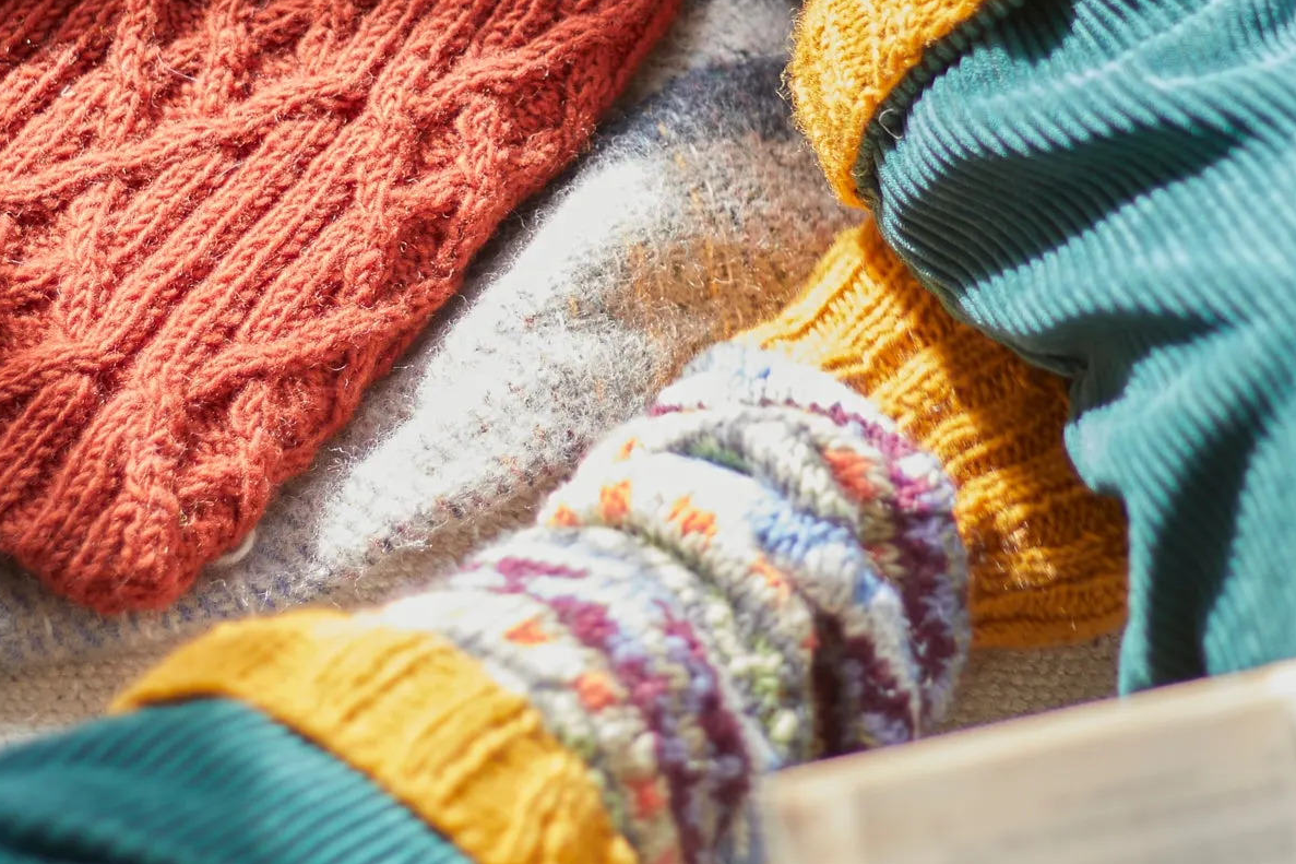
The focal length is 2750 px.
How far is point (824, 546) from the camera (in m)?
0.737
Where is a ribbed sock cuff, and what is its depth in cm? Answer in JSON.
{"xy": [441, 769], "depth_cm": 66.3}
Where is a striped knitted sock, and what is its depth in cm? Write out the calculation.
Position in the image: (638, 649)
Opposite edges: (127, 701), (952, 498)
Apparent span = sqrt((952 - 127)**2 + (701 - 498)**2) = 850 px
True span ~ 21.9 cm
Depth = focal length * true span / apparent span = 2750 * 21.9 / 850 = 70.9 cm
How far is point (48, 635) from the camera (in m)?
0.817
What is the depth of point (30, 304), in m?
0.806
